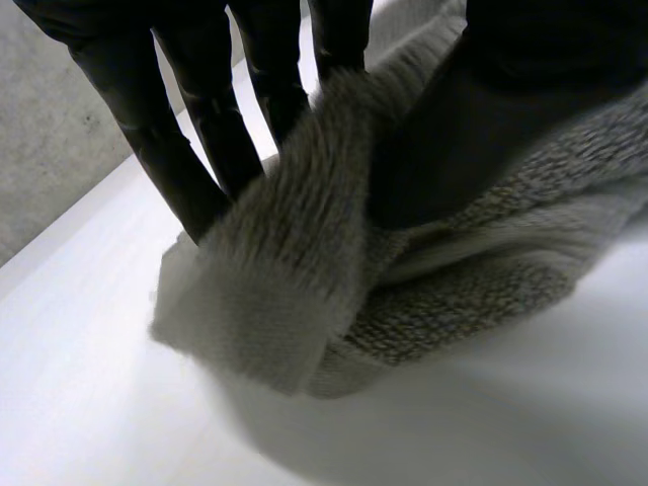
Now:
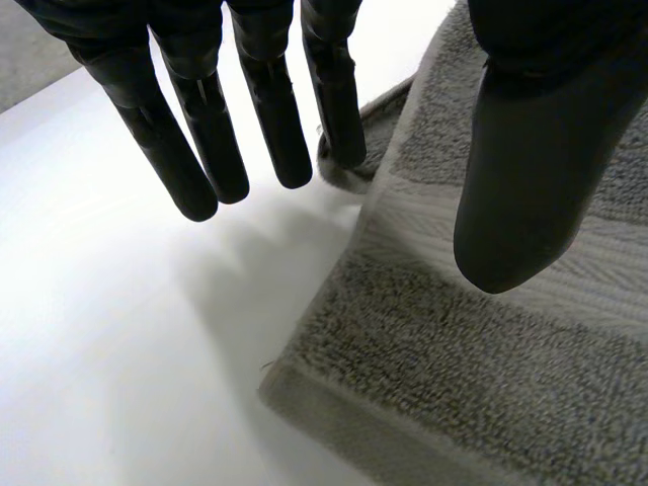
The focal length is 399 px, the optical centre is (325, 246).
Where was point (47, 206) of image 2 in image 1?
out of view
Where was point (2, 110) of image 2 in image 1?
out of view
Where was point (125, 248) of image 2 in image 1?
out of view
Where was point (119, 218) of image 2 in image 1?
out of view
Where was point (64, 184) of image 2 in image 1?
out of view
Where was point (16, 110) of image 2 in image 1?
out of view
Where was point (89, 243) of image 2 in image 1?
out of view
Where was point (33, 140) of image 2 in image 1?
out of view
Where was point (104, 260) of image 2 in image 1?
out of view
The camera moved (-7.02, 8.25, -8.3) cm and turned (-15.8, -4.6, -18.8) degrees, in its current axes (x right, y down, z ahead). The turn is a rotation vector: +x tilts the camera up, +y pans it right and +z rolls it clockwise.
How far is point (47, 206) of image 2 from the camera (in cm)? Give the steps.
Match in image 1: out of view, so can't triangulate
Estimated depth ~ 31.9 cm
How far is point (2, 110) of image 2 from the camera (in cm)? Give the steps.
Match in image 1: out of view, so can't triangulate
Estimated depth ~ 54.9 cm
